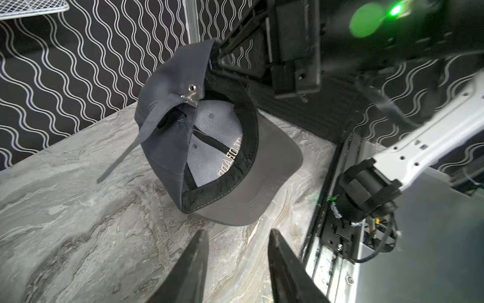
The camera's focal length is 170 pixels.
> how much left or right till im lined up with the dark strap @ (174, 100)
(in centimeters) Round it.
6 centimeters to the left
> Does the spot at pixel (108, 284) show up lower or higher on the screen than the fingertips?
lower
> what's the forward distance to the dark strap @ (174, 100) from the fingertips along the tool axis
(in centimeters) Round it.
10 centimeters
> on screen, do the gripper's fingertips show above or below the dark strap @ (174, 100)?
below
